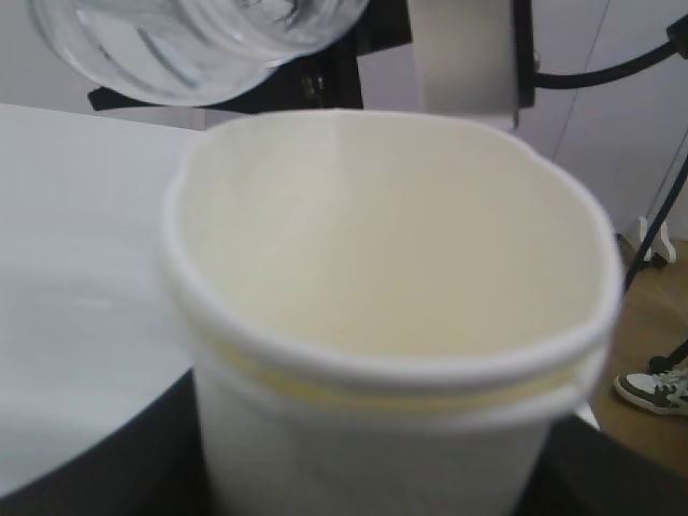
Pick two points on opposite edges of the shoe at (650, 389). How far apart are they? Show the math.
Real size ≈ 9.4 cm
Edge pixels: (650, 375), (650, 411)
Size in pixels = 411 - 375 = 36 px
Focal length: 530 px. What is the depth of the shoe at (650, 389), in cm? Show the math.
Distance = focal length · real size / size in pixels = 530 · 9.4 / 36 = 138.4 cm
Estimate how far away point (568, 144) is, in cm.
185.3
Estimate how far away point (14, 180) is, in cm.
37.7
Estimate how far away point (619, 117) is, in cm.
180.3
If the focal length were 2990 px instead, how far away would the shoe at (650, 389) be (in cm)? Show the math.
Distance = focal length · real size / size in pixels = 2990 · 9.4 / 36 = 780.7 cm
